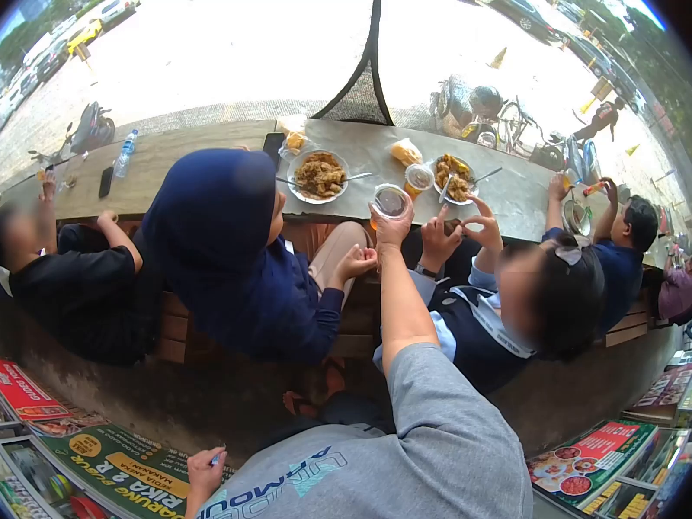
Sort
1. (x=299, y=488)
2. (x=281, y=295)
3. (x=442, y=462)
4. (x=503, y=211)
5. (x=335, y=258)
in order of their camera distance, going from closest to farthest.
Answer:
(x=442, y=462) < (x=299, y=488) < (x=281, y=295) < (x=335, y=258) < (x=503, y=211)

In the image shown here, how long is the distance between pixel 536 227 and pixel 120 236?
159.3 centimetres

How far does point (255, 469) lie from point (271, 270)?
36.6cm

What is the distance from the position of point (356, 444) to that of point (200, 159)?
42.0cm

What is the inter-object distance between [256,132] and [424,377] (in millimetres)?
957

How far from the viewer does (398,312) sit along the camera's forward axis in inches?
18.74

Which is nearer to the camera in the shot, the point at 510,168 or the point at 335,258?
the point at 335,258

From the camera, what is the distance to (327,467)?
9.08 inches

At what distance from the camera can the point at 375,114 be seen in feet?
2.981

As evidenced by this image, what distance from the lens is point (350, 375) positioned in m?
1.321

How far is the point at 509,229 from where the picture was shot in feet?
2.951

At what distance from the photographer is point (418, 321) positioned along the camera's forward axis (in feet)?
1.477

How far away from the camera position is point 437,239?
621 millimetres

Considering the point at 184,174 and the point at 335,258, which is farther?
the point at 335,258

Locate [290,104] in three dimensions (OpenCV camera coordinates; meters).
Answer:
(-0.204, -0.594, 0.877)

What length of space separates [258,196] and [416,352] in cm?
31.0

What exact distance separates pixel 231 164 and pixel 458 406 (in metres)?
0.389

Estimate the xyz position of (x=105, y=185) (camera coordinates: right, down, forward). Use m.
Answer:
(-1.074, -0.351, 0.796)

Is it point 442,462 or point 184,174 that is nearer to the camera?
point 442,462

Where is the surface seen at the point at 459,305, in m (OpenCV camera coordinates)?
(0.293, 0.115, 0.636)

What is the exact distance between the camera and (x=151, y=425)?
3.902 feet

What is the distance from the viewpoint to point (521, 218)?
91.2 cm

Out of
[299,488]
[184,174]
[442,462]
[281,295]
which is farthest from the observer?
[281,295]
